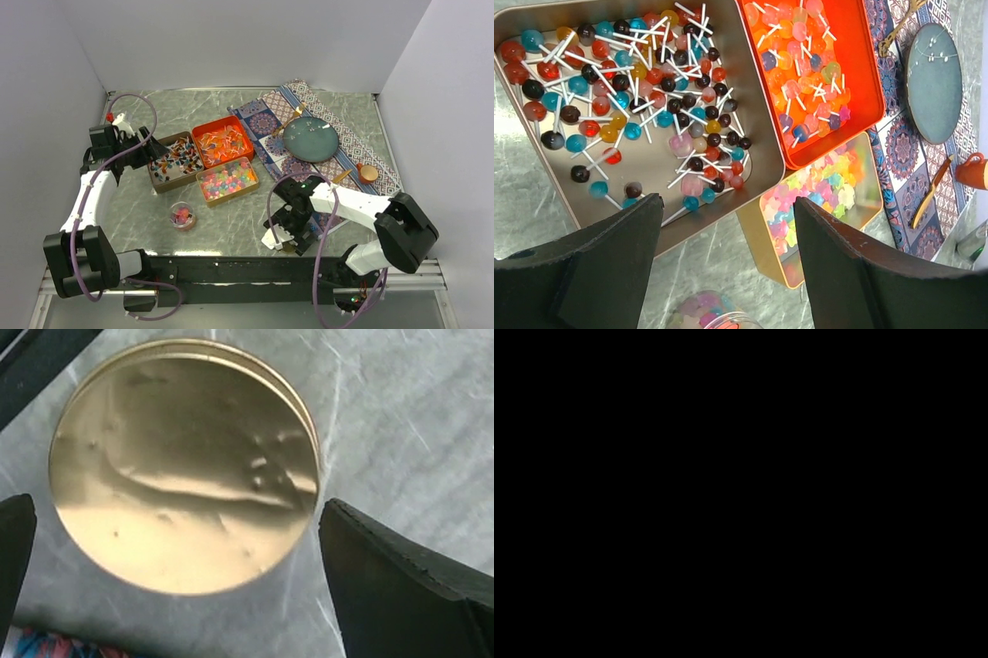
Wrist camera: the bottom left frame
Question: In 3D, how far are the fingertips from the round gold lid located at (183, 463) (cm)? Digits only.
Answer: 1.7

